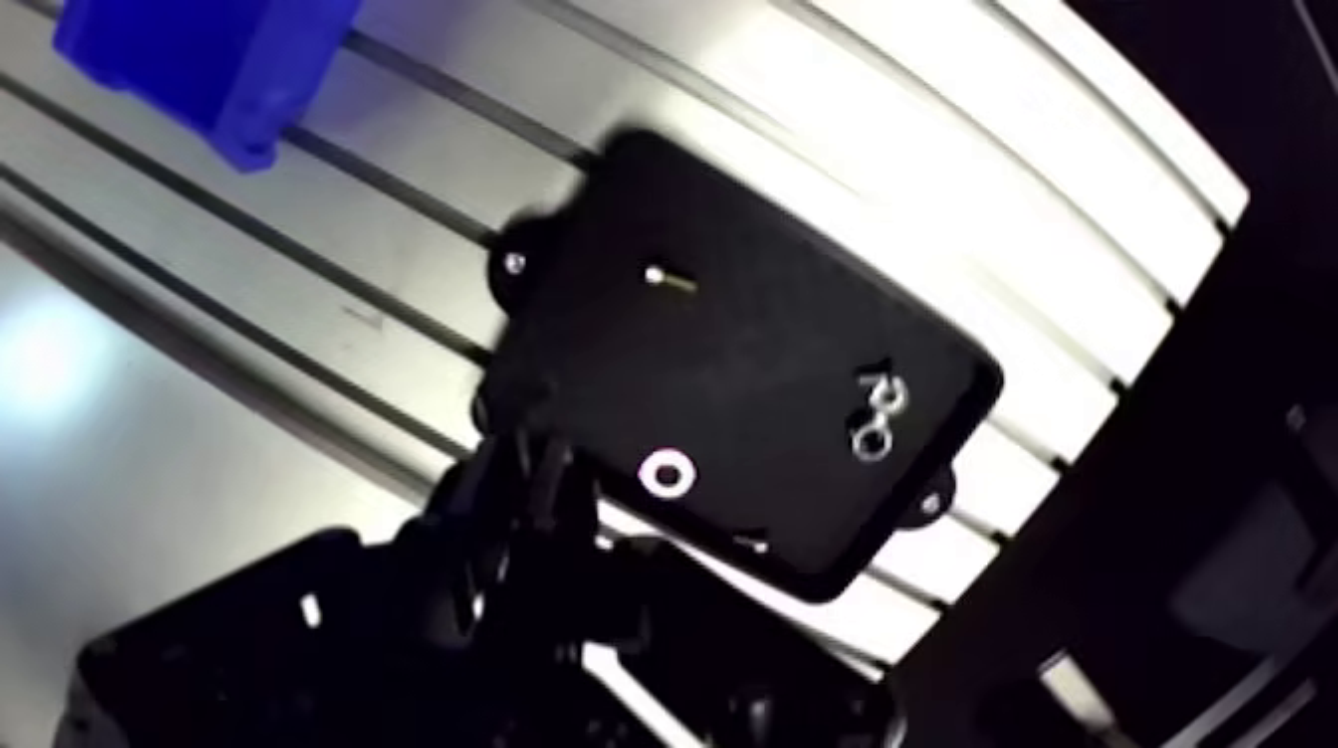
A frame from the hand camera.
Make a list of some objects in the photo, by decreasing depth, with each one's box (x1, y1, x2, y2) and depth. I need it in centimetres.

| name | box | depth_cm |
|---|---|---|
| small silver screw | [643, 265, 699, 294] | 30.7 |
| blue plastic bin | [54, 0, 360, 171] | 28.5 |

